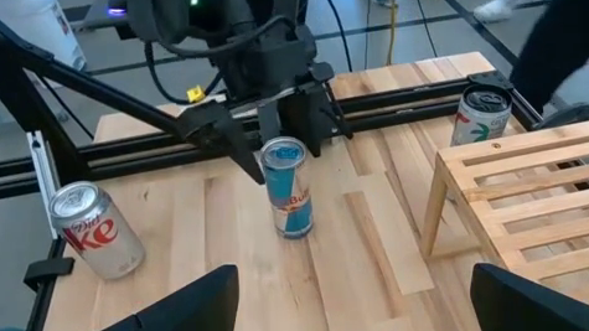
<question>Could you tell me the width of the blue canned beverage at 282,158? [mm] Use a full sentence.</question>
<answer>In reality, the blue canned beverage at 282,158 is 48 millimeters wide.</answer>
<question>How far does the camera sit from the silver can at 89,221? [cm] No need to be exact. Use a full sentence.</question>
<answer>The distance from the camera to the silver can at 89,221 is 44 centimeters.</answer>
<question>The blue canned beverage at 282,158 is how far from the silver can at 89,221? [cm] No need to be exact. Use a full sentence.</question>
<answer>The distance of the silver can at 89,221 from the blue canned beverage at 282,158 is about 22 centimeters.</answer>
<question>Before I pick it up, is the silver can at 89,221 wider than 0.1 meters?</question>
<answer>no</answer>
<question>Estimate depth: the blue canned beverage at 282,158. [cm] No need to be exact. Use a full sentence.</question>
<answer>The range from the camera to the blue canned beverage at 282,158 is 45 centimeters.</answer>
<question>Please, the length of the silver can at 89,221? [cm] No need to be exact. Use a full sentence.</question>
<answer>The estimated length of the silver can at 89,221 is 13 centimeters.</answer>
